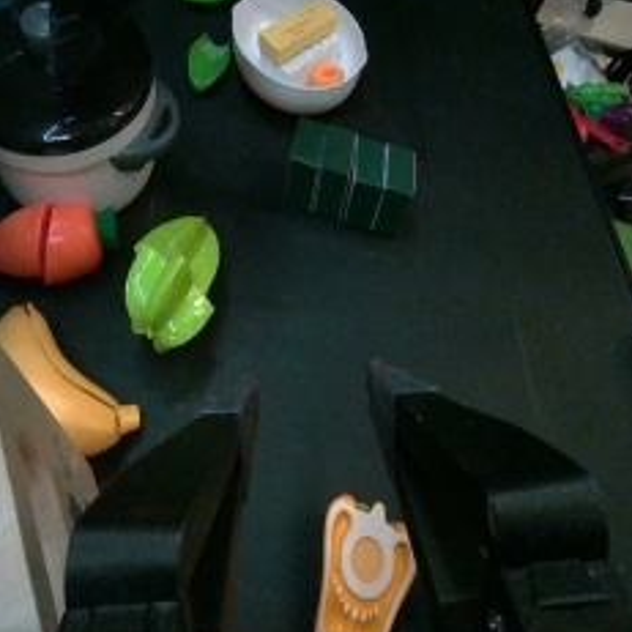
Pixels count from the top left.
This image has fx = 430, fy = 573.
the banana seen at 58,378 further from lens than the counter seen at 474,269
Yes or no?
no
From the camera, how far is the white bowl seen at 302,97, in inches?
13.3 in
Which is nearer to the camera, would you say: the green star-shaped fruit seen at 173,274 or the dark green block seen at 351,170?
the green star-shaped fruit
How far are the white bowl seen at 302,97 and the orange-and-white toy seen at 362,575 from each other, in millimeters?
261 mm
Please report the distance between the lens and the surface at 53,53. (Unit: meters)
0.216 m
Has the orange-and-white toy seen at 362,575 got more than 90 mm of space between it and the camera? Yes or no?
yes
